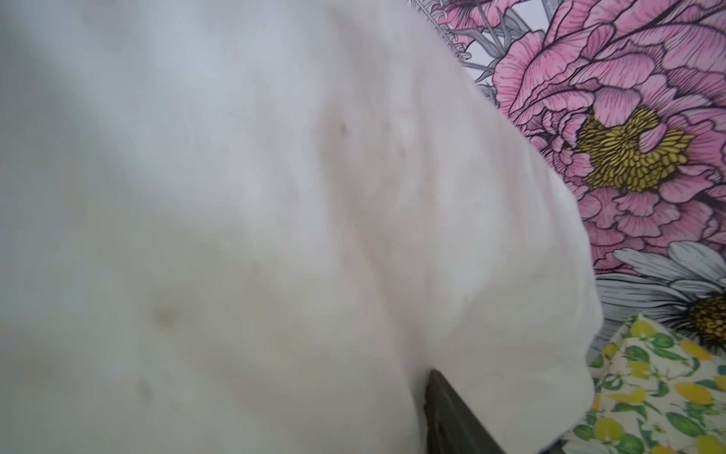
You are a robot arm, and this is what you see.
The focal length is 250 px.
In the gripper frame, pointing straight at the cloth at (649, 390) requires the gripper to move down.
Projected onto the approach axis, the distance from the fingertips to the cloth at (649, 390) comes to 4.2 in.
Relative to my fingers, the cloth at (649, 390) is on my right.
